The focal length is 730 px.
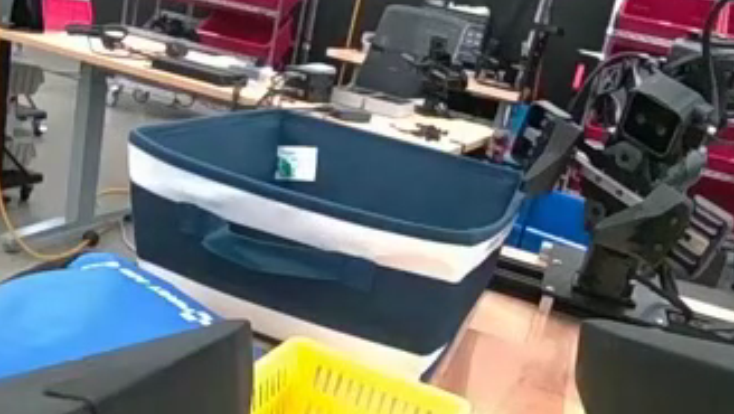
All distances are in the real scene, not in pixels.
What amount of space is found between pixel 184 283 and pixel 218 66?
2006mm

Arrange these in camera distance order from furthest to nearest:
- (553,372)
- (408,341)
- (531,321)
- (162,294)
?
(531,321), (553,372), (408,341), (162,294)

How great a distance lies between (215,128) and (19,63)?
261.9 cm

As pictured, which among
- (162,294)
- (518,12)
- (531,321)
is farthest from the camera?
(518,12)

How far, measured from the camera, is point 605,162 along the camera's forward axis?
0.583m

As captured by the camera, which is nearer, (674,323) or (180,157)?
(180,157)

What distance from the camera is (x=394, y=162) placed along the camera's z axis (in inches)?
29.57

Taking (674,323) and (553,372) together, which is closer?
(553,372)

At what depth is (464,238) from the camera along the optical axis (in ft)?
1.539

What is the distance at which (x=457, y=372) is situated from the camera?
57.6 centimetres

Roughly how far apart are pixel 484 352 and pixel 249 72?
75.54 inches

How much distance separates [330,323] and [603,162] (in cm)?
25.6

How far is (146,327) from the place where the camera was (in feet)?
1.308

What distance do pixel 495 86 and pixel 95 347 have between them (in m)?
3.603

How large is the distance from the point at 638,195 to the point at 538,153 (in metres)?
0.084

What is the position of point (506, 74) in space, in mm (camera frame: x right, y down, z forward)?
(766, -724, 4022)

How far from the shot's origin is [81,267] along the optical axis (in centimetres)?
44.5

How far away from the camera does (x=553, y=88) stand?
4002 mm

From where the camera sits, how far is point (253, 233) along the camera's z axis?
0.496 metres

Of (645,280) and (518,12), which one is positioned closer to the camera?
(645,280)

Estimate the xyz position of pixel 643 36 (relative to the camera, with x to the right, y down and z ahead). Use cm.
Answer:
(141.4, -87.0, 375.1)

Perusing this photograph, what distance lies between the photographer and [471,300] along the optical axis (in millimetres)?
573

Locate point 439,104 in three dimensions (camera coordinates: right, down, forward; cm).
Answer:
(26.2, -37.1, 264.4)
